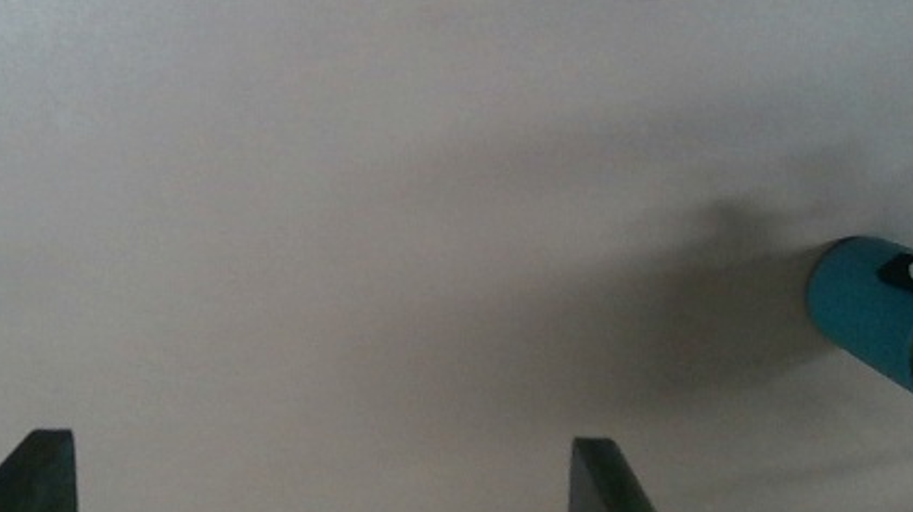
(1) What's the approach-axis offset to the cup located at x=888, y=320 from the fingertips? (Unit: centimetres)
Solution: 30.7
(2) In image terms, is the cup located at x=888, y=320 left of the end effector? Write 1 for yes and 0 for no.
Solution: 0
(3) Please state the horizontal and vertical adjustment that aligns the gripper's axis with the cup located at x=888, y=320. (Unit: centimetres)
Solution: right: 30.0 / down: 5.3
